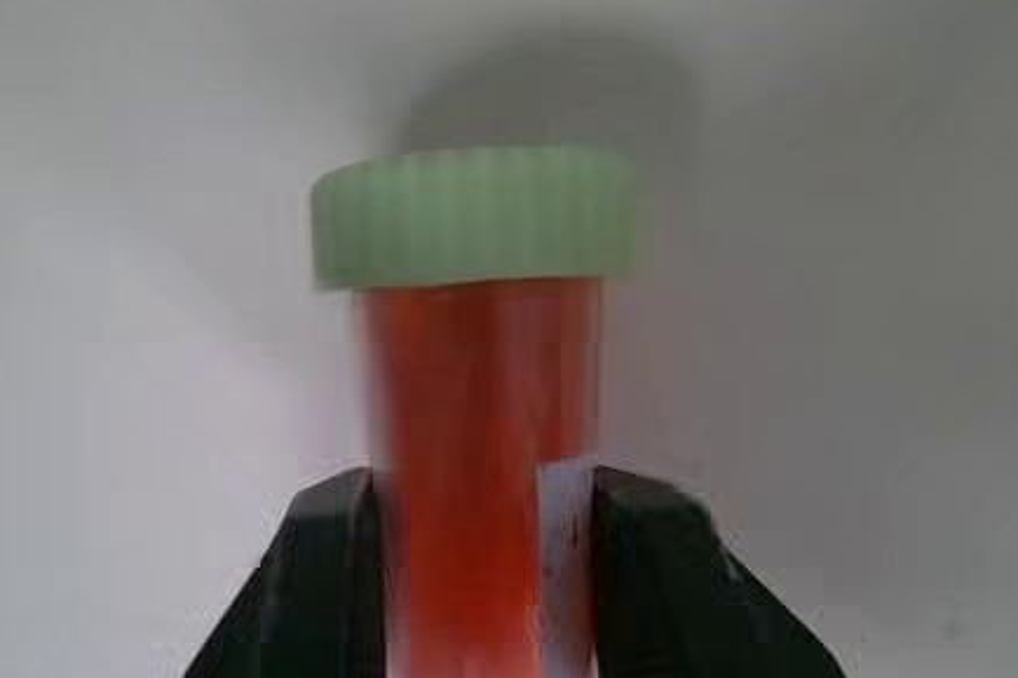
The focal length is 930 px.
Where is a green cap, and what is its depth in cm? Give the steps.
Location: (435, 219)
Opposite edges: (312, 225), (633, 206)
Apparent size = √((633 - 312)² + (225 - 206)²) = 322 px
Actual size ≈ 3.0 cm
Distance = focal length × actual size / apparent size = 930 × 3.0 / 322 = 8.7 cm
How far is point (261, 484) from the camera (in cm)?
12.4
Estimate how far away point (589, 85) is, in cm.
10.6
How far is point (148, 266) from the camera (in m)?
0.120
